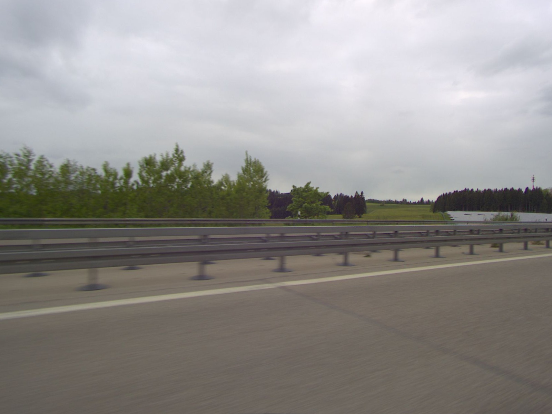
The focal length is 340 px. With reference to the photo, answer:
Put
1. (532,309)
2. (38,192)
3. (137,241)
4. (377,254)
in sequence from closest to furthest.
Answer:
1. (532,309)
2. (137,241)
3. (377,254)
4. (38,192)

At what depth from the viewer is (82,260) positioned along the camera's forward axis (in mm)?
5638

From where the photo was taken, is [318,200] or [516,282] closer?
[516,282]

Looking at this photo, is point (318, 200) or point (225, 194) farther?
point (318, 200)

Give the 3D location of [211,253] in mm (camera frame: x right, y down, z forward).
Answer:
(-1310, 902, 6878)

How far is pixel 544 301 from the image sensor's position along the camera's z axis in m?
5.84

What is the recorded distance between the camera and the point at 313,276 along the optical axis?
23.6ft

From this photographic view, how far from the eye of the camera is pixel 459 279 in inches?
290

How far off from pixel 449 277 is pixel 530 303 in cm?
191

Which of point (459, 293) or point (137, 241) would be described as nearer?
point (459, 293)

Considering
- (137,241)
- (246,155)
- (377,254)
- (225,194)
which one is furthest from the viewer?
(246,155)

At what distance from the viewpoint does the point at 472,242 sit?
456 inches

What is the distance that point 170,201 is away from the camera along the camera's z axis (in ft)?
95.1

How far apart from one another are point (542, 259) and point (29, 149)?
1095 inches

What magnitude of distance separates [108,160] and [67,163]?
2.65m

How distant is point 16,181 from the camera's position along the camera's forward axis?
23.8 metres

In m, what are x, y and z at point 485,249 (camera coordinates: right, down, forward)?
(8.63, 1.67, 14.08)

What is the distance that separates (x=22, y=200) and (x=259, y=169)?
1756 centimetres

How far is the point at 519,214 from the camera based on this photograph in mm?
52484

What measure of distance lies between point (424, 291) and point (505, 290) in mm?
1678

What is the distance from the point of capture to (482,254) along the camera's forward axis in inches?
471

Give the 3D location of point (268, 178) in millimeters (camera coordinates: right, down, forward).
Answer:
(-658, -2470, 30396)

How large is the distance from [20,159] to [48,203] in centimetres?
329
